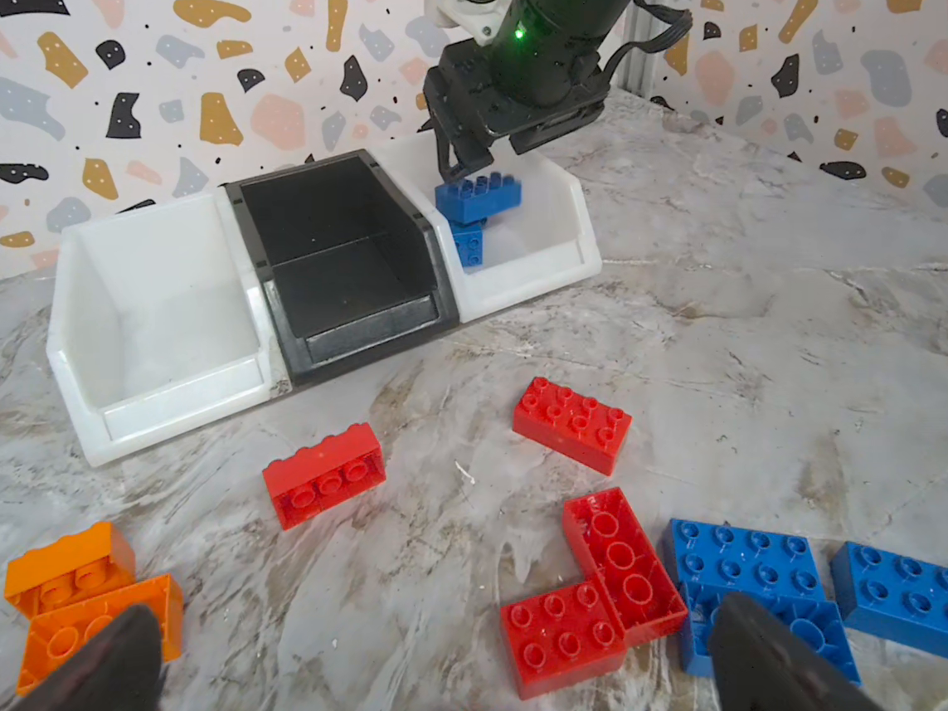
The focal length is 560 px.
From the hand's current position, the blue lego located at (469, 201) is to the right.
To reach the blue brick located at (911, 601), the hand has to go right.
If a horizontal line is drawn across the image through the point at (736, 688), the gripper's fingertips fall above it.
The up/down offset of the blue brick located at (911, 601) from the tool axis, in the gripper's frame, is 12.9 centimeters down.
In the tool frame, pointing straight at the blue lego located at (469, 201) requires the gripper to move down.
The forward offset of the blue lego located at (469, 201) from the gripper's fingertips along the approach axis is 38.3 centimeters.
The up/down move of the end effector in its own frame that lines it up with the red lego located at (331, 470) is 12.3 centimeters down.
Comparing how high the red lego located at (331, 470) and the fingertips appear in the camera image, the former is higher.
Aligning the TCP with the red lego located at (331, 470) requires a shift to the left.
